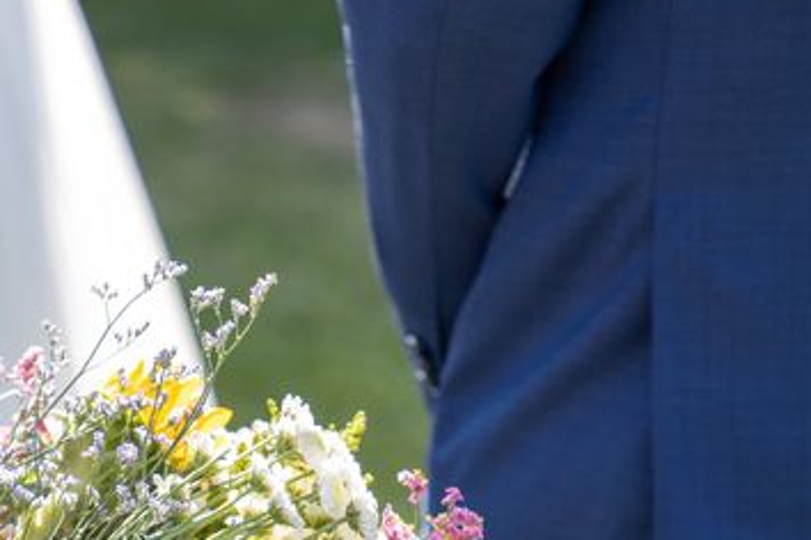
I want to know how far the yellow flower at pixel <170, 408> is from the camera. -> Roughly 5.1 feet
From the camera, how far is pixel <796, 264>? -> Roughly 5.9 feet
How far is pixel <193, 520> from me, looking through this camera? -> Roughly 5.0 feet
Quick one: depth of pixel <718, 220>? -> Roughly 6.0 feet
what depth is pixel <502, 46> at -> Roughly 6.1 feet
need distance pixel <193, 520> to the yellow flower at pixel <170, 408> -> Roughly 0.2 feet
